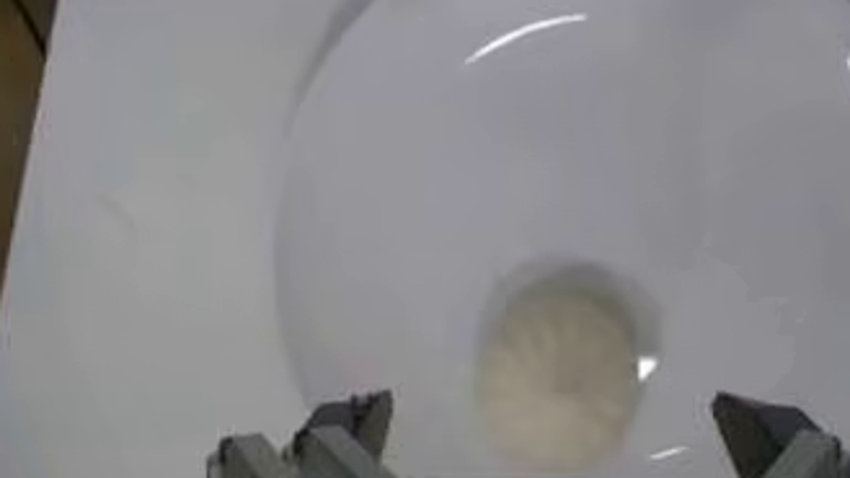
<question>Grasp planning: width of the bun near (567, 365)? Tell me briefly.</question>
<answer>Roughly 7.4 cm.</answer>
